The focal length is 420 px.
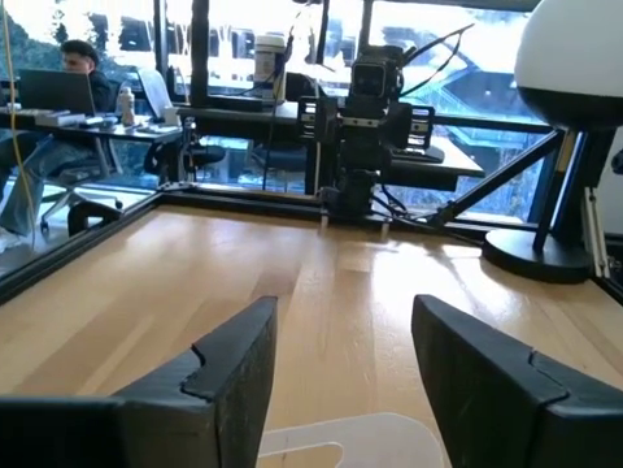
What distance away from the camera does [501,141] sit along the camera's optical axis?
108.88 inches

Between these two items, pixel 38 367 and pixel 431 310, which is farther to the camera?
pixel 38 367

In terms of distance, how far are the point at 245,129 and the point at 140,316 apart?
2.425ft

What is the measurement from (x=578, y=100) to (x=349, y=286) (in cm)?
36.6

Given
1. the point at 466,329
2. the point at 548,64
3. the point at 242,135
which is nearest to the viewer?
the point at 466,329

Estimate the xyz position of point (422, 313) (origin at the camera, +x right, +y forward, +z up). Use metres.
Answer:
(0.026, 0.099, -0.019)

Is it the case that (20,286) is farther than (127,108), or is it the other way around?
(127,108)

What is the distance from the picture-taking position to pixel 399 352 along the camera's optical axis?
416mm

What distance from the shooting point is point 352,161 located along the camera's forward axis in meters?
0.710

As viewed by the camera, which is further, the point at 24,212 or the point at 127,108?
the point at 24,212

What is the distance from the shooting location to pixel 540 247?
0.665m

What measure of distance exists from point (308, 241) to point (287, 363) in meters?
0.320

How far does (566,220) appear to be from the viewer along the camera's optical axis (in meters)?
0.708

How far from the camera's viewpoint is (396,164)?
1049 mm

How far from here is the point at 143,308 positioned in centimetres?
44.5

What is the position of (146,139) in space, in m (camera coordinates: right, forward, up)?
(-0.768, 1.923, 0.436)

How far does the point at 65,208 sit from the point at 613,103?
3.295 m

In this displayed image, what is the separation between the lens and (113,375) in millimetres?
345

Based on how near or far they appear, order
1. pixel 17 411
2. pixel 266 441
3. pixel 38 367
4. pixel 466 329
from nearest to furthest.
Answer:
pixel 17 411 < pixel 466 329 < pixel 266 441 < pixel 38 367

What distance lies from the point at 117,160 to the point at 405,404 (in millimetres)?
3206

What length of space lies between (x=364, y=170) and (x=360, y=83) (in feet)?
0.610

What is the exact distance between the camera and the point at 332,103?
555mm

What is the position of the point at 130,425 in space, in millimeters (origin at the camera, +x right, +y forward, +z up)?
(-15, 35, -16)
